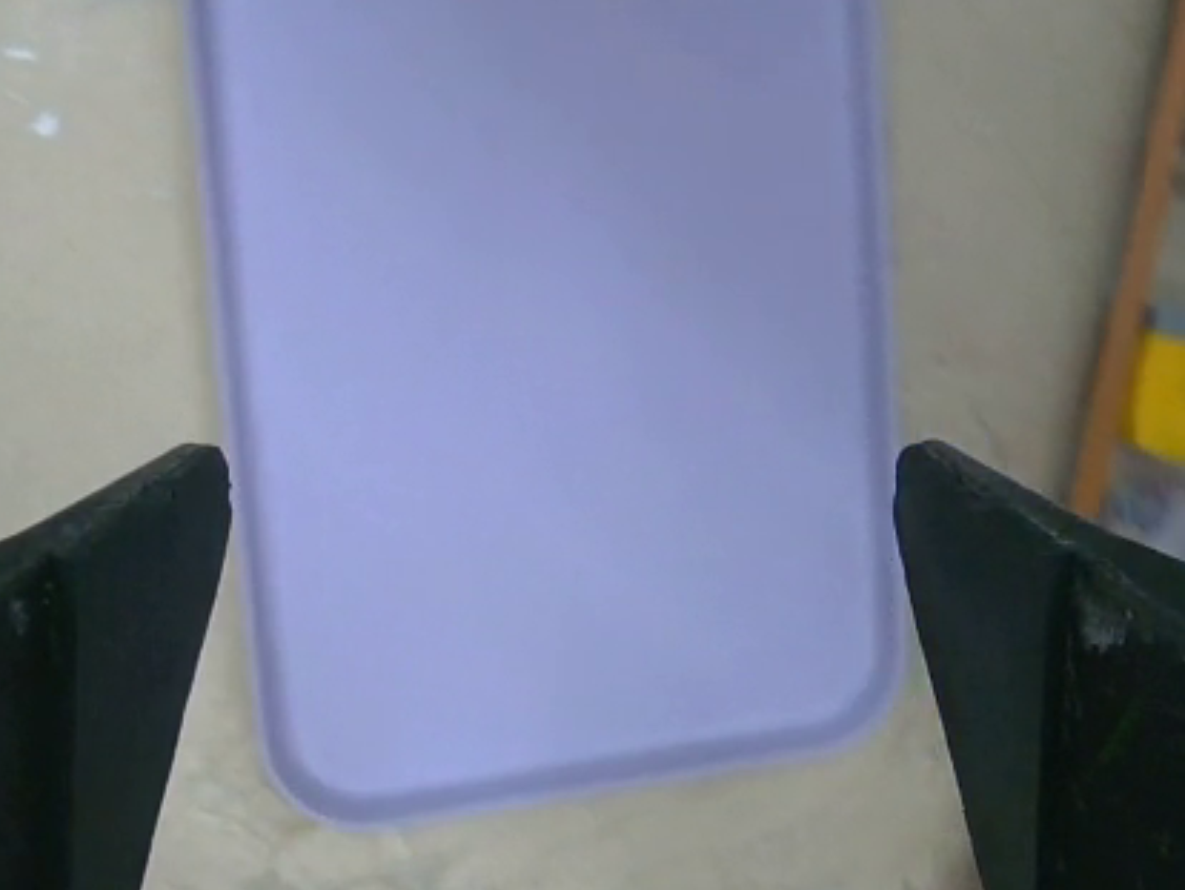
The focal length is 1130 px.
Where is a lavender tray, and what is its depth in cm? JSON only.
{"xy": [539, 107], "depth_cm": 36.5}
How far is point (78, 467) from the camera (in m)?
0.348
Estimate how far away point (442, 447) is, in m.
0.368
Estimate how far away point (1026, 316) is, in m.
0.408
